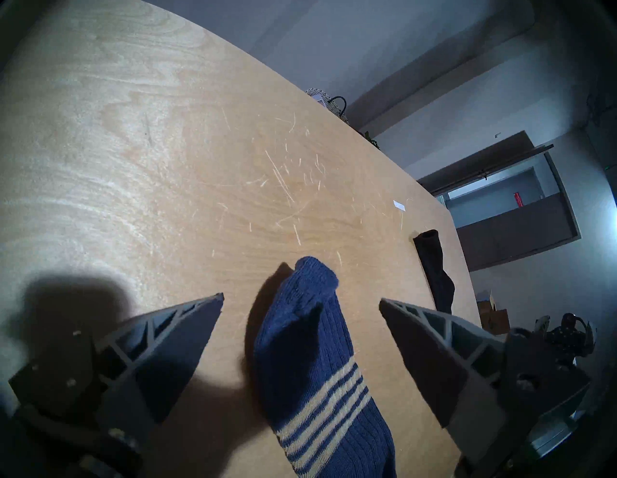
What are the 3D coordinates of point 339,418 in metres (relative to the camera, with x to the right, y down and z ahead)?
(0.024, 0.123, 0.145)

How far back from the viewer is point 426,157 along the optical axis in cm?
277.6

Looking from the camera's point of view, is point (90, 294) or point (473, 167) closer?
point (90, 294)

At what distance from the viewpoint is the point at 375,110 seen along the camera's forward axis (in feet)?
6.804

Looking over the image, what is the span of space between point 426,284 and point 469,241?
158.63 inches

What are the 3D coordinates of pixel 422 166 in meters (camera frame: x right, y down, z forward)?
(1.644, -0.975, 3.119)

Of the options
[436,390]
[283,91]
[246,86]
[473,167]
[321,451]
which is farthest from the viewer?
[473,167]

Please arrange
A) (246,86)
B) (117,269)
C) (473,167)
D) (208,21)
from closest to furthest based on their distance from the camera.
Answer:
1. (117,269)
2. (246,86)
3. (208,21)
4. (473,167)

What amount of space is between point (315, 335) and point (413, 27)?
6.671 feet

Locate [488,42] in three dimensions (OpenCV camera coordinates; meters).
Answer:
(1.460, -1.536, 1.367)

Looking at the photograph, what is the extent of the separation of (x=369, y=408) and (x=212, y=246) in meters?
0.169

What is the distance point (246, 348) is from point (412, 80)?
2.357 metres

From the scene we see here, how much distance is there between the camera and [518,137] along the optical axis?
273.4 cm

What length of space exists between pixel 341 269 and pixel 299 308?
82 millimetres

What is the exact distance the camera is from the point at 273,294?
0.147 metres

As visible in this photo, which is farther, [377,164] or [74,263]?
[377,164]

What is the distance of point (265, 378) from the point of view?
0.118 m

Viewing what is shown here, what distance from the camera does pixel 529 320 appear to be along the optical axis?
2.830m

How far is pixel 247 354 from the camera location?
12.2 cm

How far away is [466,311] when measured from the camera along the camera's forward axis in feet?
1.725

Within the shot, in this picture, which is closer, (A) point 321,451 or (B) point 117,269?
(B) point 117,269

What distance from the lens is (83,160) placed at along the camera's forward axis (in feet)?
0.295

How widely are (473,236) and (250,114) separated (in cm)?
432.0
